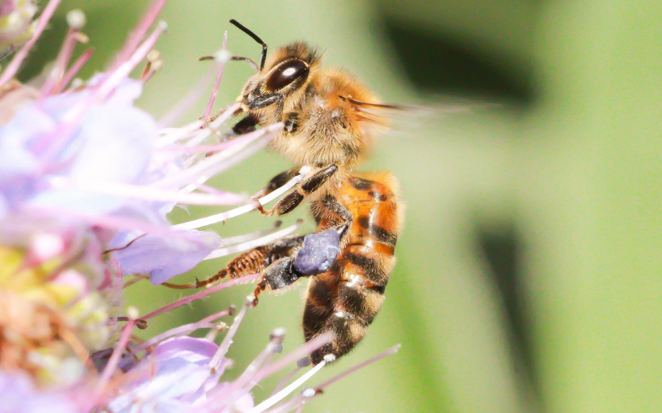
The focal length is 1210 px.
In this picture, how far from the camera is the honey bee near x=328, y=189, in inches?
1.8

